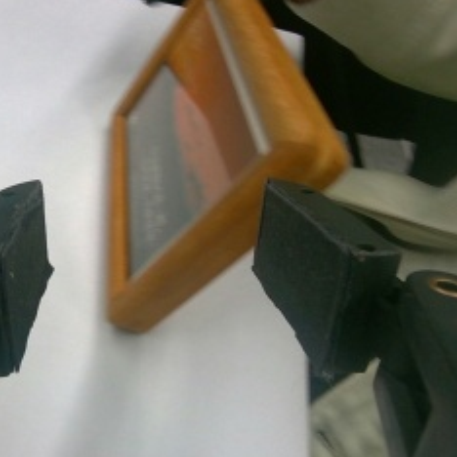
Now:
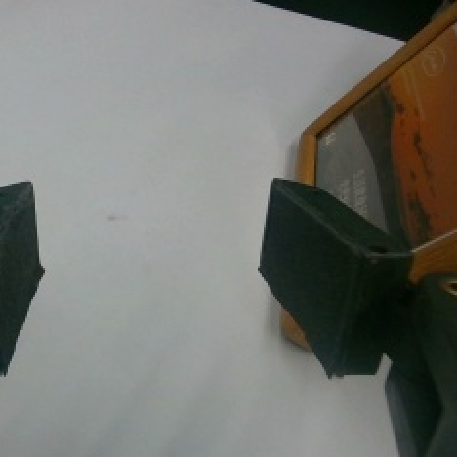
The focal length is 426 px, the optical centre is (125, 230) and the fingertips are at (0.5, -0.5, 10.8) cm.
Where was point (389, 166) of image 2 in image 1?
[174, 141]
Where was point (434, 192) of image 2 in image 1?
[203, 161]
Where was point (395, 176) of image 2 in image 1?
[178, 150]
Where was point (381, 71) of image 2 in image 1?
[162, 44]
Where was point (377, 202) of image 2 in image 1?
[168, 177]
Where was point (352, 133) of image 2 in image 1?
[149, 111]
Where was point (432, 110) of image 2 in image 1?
[199, 82]
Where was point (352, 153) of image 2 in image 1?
[149, 131]
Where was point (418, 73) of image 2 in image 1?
[188, 46]
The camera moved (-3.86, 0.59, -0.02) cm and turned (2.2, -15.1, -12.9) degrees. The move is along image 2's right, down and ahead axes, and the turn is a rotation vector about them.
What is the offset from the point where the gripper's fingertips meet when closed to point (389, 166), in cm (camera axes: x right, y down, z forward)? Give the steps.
Same point in image 1: (174, 141)
Lens distortion: small
With the camera's turn undone = (174, 141) rotated by (-2.2, 15.1, 12.9) degrees = (311, 179)
Shift in x = 311 - 389 = -78 px
Pixels from centre = 311 - 125 = 186 px
Depth = (focal length * move right - pixels from centre * move ahead) / shift = (426 * (-3.86) - 186 * (-0.02)) / (-78) = (-1644.36 - (-3.72)) / (-78) = -1640.64 / (-78) = 21.0 cm
Right of the camera ≈ 13.2 cm
Down from the camera ≈ -3.2 cm
Offset = (right, down, depth) - fingertips = (13.2, -3.2, 21.0) - (0.5, -0.5, 10.8) = (12.7, -2.7, 10.2) cm
Would closing now pinch that exact spot? no
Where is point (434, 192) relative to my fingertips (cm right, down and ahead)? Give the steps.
Same point in image 1: (203, 161)
Lens distortion: small
With the camera's turn undone = (203, 161) rotated by (-2.2, 15.1, 12.9) degrees = (340, 206)
Shift in x = 340 - 434 = -94 px
Pixels from centre = 340 - 125 = 215 px
Depth = (focal length * move right - pixels from centre * move ahead) / shift = (426 * (-3.86) - 215 * (-0.02)) / (-94) = (-1644.36 - (-4.3)) / (-94) = -1640.06 / (-94) = 17.4 cm
Right of the camera ≈ 12.8 cm
Down from the camera ≈ -1.6 cm
Offset = (right, down, depth) - fingertips = (12.8, -1.6, 17.4) - (0.5, -0.5, 10.8) = (12.3, -1.1, 6.6) cm
Would closing now pinch that exact spot? no
